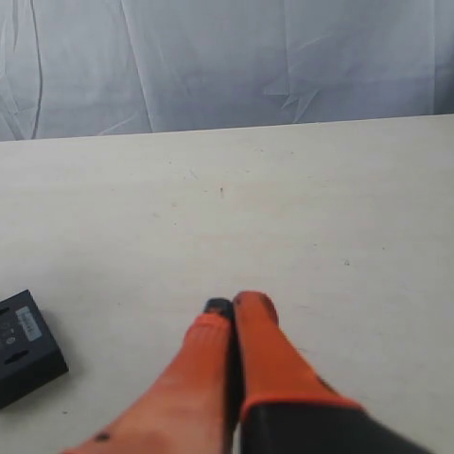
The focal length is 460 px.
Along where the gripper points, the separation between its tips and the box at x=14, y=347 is 17.9 centimetres.
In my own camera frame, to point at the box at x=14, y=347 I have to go down.
